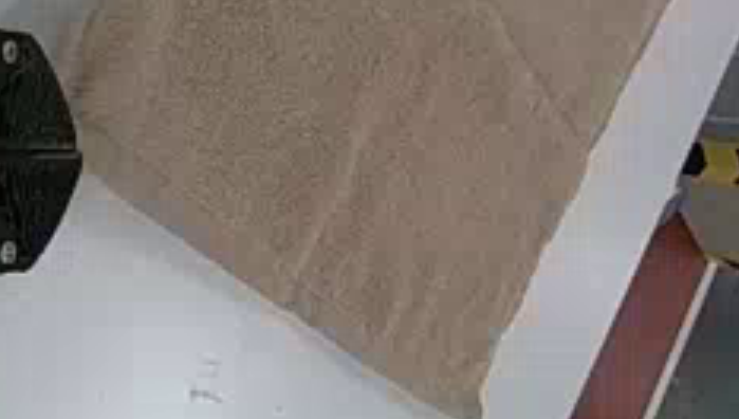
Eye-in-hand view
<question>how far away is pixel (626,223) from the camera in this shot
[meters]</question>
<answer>0.545 m</answer>
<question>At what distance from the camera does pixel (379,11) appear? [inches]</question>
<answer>12.4 in</answer>
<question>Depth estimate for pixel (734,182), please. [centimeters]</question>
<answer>225.3 cm</answer>
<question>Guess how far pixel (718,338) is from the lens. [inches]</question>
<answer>129.8 in</answer>
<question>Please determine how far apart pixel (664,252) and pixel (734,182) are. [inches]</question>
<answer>19.5 in</answer>
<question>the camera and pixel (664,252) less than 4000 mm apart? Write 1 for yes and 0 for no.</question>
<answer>1</answer>
